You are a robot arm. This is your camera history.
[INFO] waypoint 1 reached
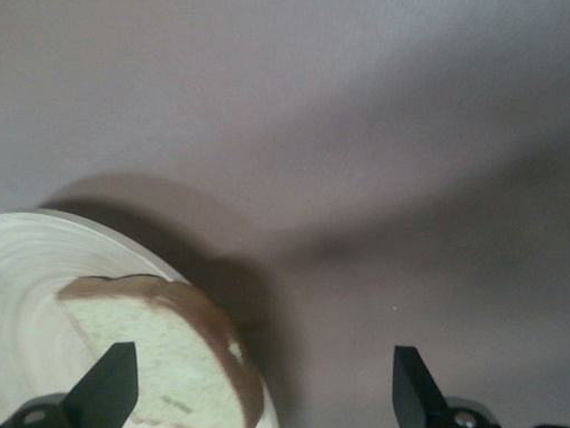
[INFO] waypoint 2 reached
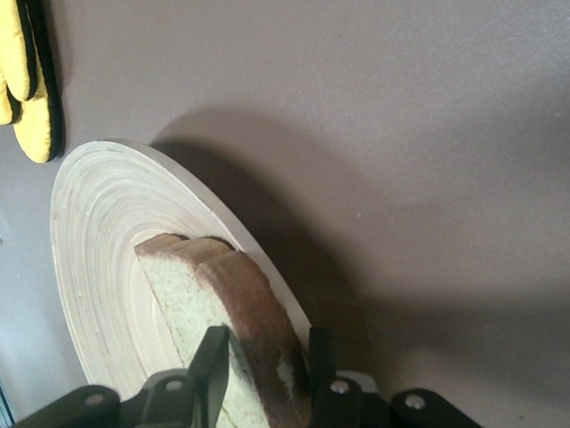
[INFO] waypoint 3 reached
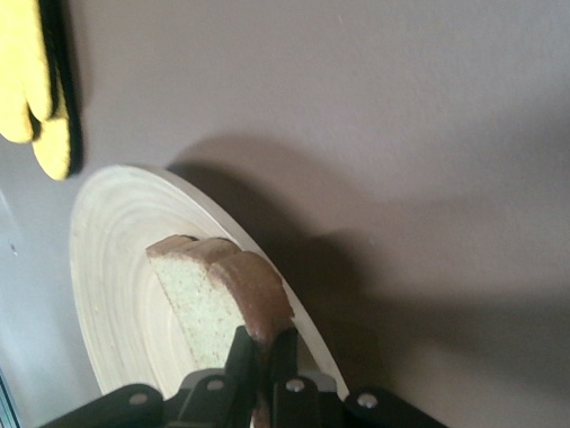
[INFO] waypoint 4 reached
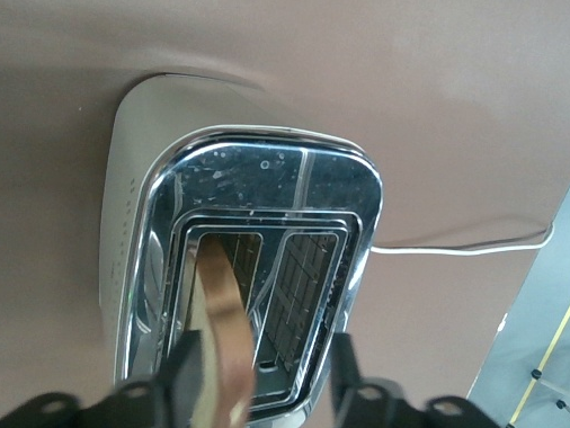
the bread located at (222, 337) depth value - 235 mm
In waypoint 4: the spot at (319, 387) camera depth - 338 mm
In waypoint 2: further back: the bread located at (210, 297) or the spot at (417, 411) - the bread located at (210, 297)
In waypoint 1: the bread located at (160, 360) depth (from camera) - 263 mm
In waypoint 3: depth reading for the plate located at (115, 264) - 332 mm
